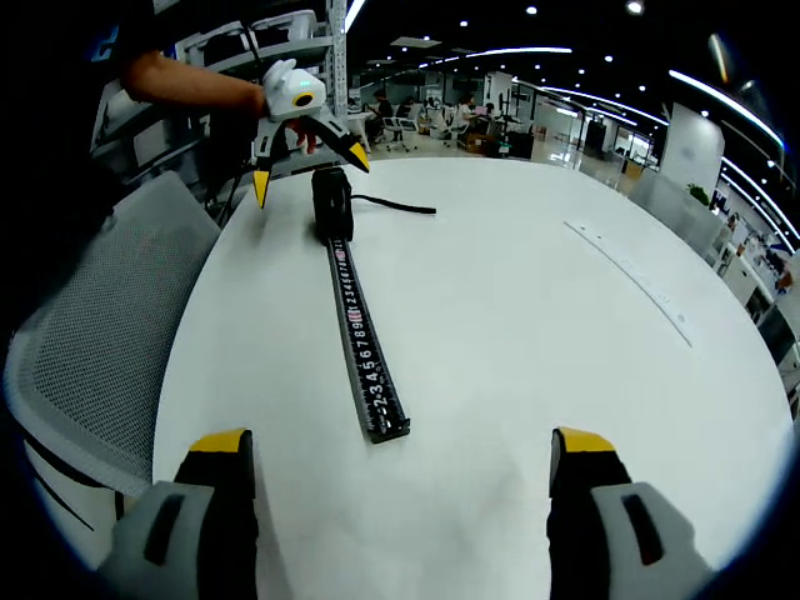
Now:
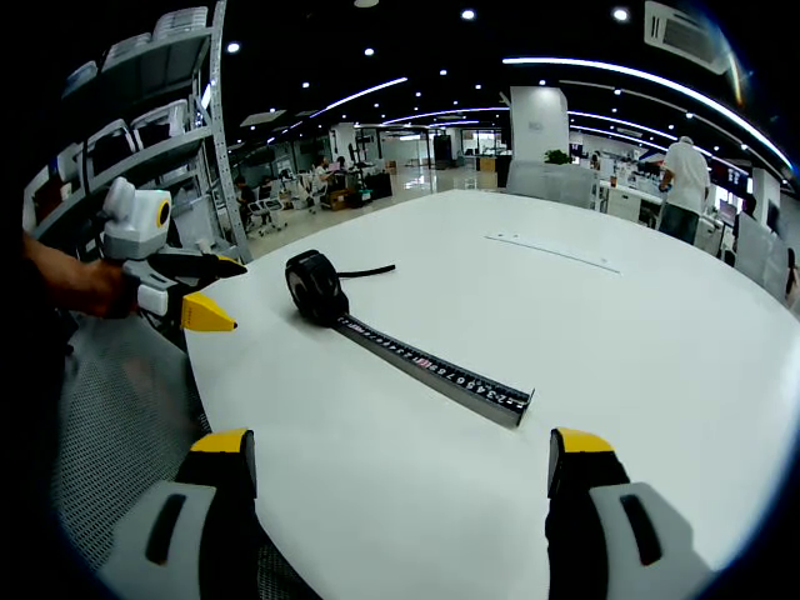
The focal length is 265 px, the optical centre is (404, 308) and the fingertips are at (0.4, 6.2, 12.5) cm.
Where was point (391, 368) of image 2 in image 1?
[333, 306]
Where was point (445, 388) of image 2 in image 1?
[349, 352]
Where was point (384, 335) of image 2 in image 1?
[354, 272]
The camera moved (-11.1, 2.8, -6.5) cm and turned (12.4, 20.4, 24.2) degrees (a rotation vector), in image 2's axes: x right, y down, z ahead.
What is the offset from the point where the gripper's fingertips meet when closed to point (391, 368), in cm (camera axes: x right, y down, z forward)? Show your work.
Match in image 1: (333, 306)
Lens distortion: small
Corrected for the turn = (333, 306) rotated by (-12.4, -20.4, -24.2) degrees = (234, 427)
Shift in x = 234 - 391 = -157 px
Pixels from centre = 234 - 404 = -170 px
Depth = (focal length · move right - pixels from centre · move ahead) / shift = (265 · (-11.1) - (-170) · (-6.5)) / (-157) = (-2941.5 - 1105) / (-157) = -4046.5 / (-157) = 25.8 cm
Right of the camera = (x - centre x) · depth / focal length = (391 - 404) · 25.8 / 265 = -1.3 cm
Down from the camera = (y - centre y) · depth / focal length = (368 - 308) · 25.8 / 265 = 5.8 cm
Offset = (right, down, depth) - fingertips = (-1.3, 5.8, 25.8) - (0.4, 6.2, 12.5) = (-1.7, -0.4, 13.3) cm
Would closing now pinch that exact spot? no
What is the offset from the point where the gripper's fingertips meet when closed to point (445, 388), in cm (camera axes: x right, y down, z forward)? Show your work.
Match in image 1: (349, 352)
Lens distortion: small
Corrected for the turn = (349, 352) rotated by (-12.4, -20.4, -24.2) degrees = (275, 470)
Shift in x = 275 - 445 = -170 px
Pixels from centre = 275 - 404 = -129 px
Depth = (focal length · move right - pixels from centre · move ahead) / shift = (265 · (-11.1) - (-129) · (-6.5)) / (-170) = (-2941.5 - 838.5) / (-170) = -3780 / (-170) = 22.2 cm
Right of the camera ≈ 3.5 cm
Down from the camera ≈ 6.9 cm
Offset = (right, down, depth) - fingertips = (3.5, 6.9, 22.2) - (0.4, 6.2, 12.5) = (3.1, 0.7, 9.7) cm
Would closing now pinch that exact spot? no
